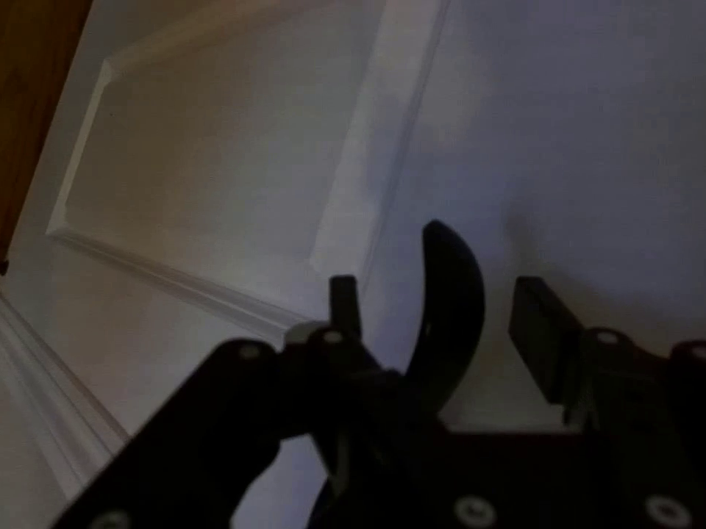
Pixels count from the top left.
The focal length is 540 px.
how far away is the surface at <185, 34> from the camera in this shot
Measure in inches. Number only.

21

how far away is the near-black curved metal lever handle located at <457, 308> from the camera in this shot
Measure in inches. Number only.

7

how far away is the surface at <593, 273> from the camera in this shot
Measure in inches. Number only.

7

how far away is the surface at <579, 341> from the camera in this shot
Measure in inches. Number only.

5

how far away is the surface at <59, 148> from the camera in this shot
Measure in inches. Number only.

32

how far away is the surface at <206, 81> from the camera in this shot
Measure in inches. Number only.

19

